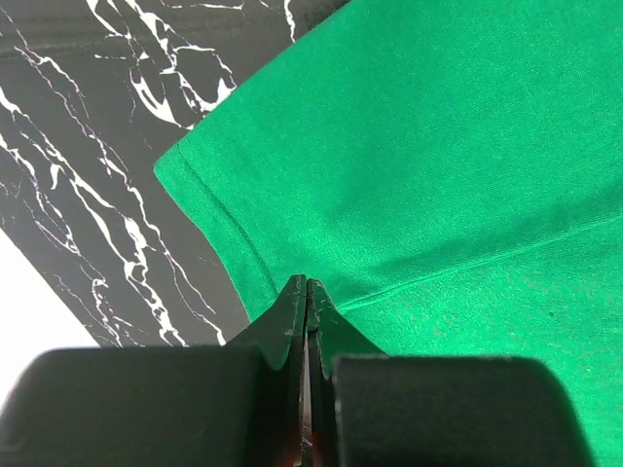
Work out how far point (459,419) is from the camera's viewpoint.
Roughly 3.2 centimetres

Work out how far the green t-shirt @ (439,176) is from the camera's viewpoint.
Roughly 14.2 centimetres

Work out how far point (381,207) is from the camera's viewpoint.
Roughly 15.8 centimetres

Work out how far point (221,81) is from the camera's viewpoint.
Roughly 16.0 centimetres

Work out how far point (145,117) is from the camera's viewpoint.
Roughly 18.5 centimetres

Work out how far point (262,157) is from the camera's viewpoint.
Roughly 16.7 centimetres

